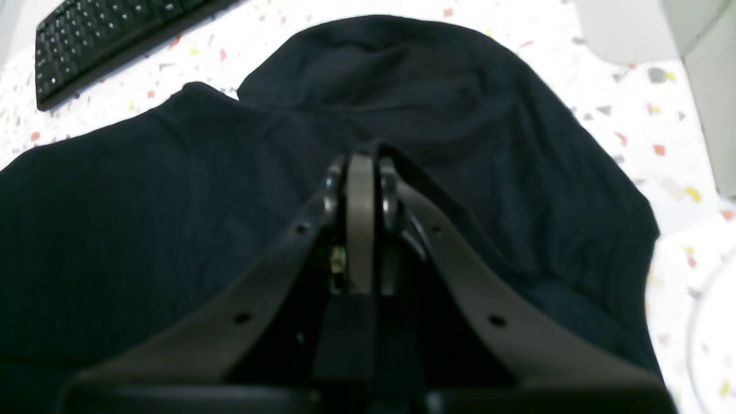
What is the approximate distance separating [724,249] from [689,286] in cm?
3.3

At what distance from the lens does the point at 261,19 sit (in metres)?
0.333

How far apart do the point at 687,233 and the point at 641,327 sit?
2.80 inches

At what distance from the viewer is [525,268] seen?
0.208 m

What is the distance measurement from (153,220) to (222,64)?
175 millimetres

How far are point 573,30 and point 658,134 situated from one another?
0.103 m

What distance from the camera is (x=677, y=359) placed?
196 millimetres

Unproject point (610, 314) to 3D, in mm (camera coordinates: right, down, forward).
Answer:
(159, 70, 205)

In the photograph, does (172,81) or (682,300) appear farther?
(172,81)

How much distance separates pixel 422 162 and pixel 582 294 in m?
0.140

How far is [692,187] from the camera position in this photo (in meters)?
0.212

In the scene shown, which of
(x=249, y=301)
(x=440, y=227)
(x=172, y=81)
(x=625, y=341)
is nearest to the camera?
(x=249, y=301)

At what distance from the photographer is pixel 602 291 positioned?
0.208 meters

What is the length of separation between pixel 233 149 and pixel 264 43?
0.130 meters

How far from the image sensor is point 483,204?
21.8cm

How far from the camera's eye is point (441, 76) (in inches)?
9.83

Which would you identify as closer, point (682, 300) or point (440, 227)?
point (440, 227)

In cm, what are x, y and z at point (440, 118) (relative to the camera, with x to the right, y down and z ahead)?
(5.4, -6.7, 23.8)

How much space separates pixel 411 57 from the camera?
0.257m

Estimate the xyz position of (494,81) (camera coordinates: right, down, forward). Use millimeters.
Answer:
(99, -99, 247)

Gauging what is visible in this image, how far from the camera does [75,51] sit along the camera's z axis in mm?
386

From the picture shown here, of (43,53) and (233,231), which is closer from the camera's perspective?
(233,231)

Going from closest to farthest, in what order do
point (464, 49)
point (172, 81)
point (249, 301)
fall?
point (249, 301), point (464, 49), point (172, 81)
